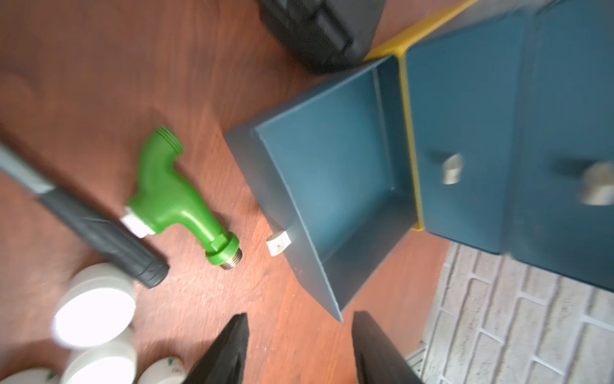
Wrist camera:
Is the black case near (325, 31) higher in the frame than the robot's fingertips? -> Yes.
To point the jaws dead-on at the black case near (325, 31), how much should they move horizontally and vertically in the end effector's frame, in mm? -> Move the gripper 15 mm right and 116 mm up.
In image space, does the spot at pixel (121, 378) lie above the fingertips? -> No.
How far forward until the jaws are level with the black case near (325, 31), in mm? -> 110 mm ahead.
